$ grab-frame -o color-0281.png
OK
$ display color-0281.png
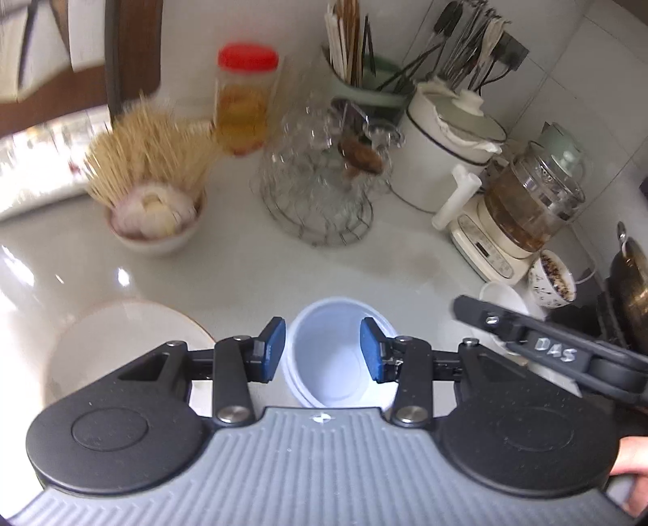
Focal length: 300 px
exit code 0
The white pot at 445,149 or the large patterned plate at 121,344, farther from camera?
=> white pot
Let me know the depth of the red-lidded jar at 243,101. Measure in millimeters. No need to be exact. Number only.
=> 406
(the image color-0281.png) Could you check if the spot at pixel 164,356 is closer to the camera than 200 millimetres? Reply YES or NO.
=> YES.
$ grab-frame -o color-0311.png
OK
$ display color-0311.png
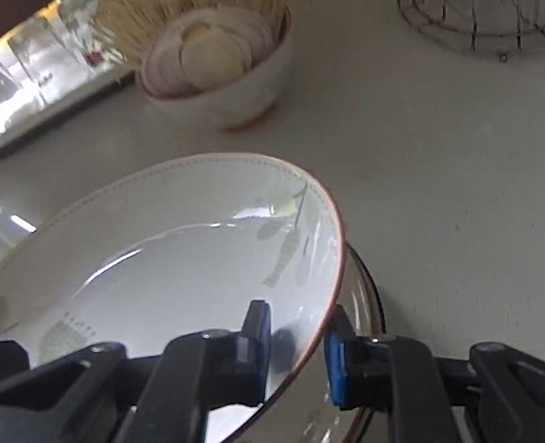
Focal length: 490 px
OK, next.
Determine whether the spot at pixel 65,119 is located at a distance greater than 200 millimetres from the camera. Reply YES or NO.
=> YES.
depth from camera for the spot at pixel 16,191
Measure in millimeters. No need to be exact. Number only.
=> 433
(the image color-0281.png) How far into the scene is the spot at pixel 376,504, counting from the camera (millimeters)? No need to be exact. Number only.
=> 36
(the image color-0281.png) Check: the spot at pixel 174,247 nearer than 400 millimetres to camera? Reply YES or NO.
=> YES.
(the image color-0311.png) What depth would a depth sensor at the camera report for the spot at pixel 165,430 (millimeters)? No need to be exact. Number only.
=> 64
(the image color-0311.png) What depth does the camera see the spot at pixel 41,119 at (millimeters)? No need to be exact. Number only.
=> 456
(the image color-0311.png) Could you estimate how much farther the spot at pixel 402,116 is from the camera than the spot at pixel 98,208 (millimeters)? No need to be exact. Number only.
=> 100
